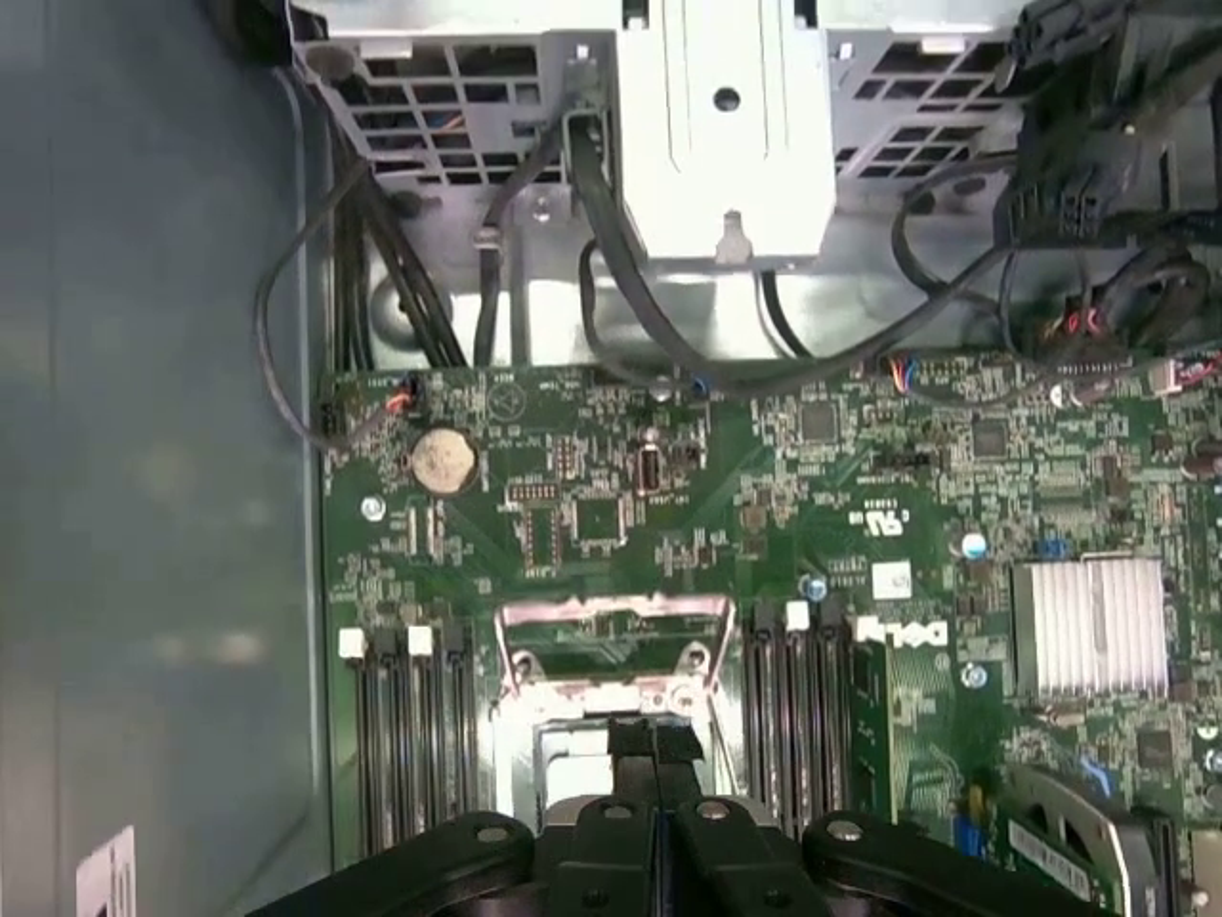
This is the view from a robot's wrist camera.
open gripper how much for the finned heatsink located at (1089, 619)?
The finned heatsink located at (1089, 619): about 4.8 centimeters.

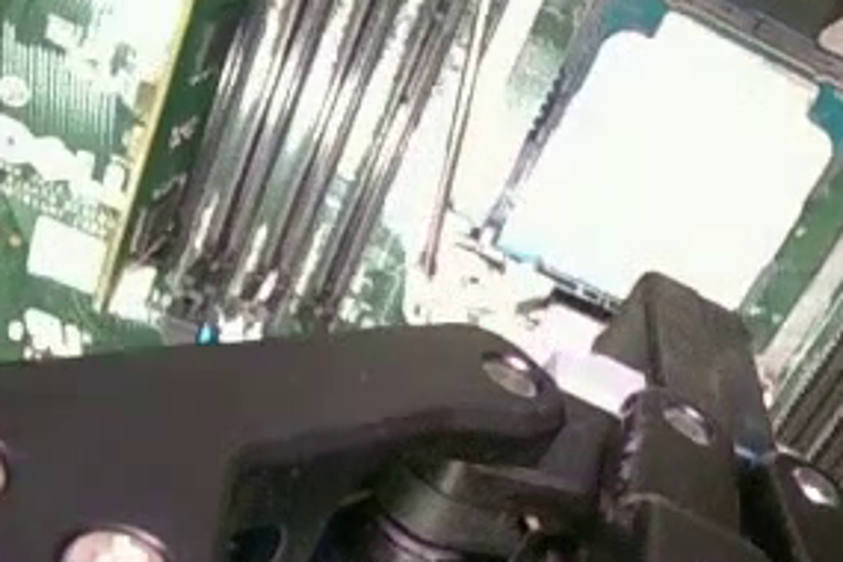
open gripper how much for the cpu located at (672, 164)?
The cpu located at (672, 164): about 4.5 centimeters.

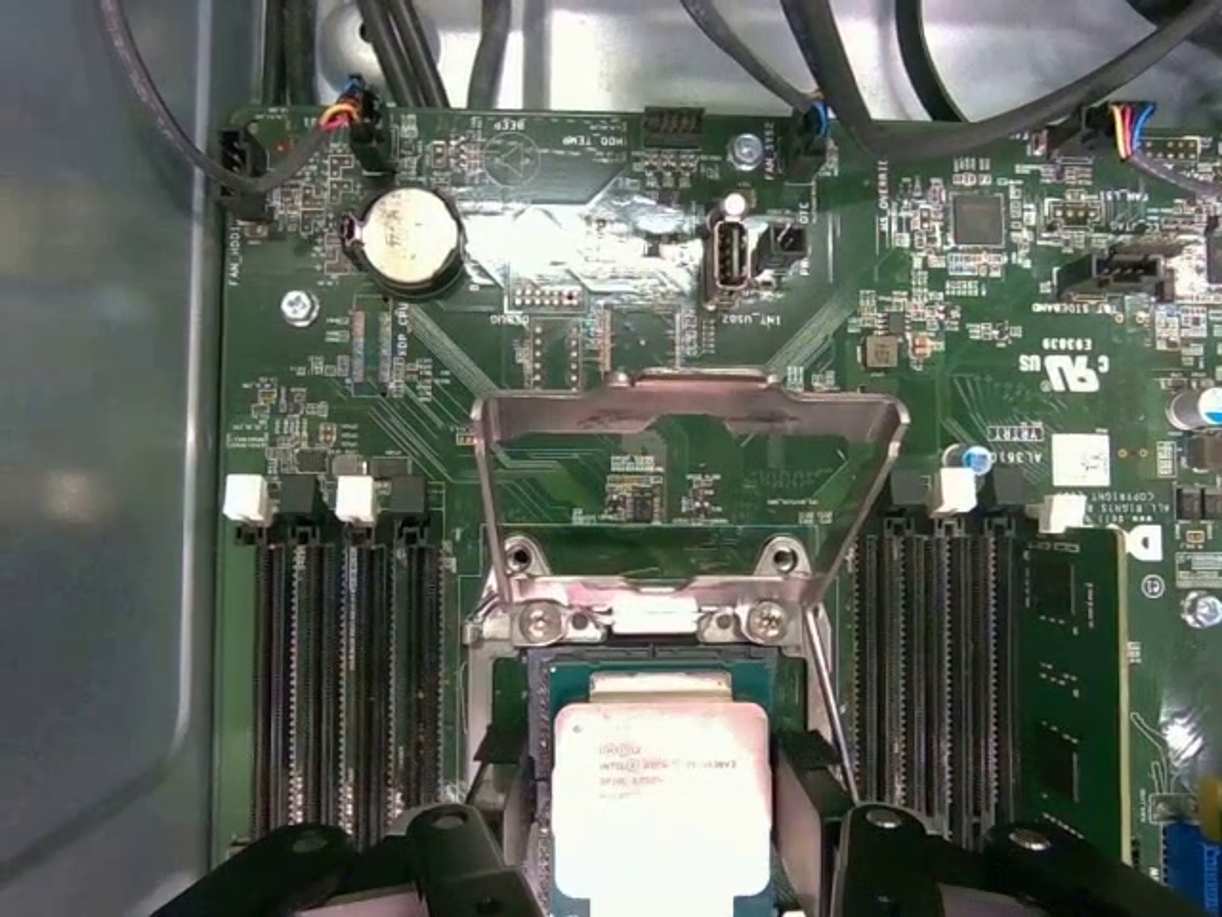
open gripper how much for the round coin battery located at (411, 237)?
The round coin battery located at (411, 237): about 2.4 centimeters.

